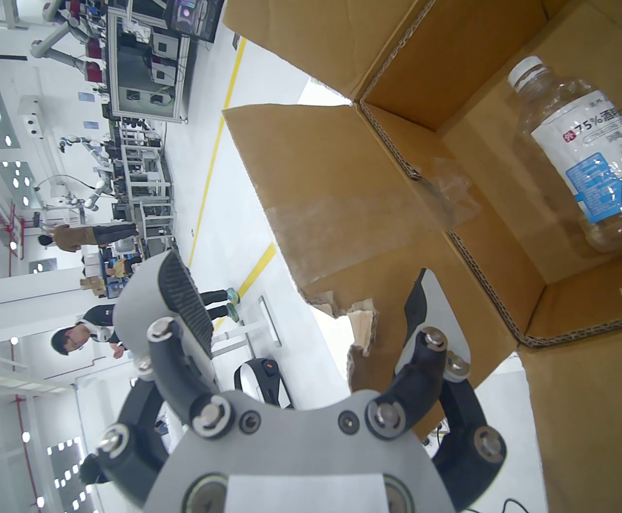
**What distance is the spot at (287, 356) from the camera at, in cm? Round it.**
188 cm

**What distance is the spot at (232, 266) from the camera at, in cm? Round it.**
252 cm

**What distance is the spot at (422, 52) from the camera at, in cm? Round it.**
18 cm

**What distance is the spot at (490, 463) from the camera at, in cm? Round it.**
6 cm

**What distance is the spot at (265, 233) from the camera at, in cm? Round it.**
187 cm

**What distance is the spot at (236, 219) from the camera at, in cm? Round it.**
224 cm

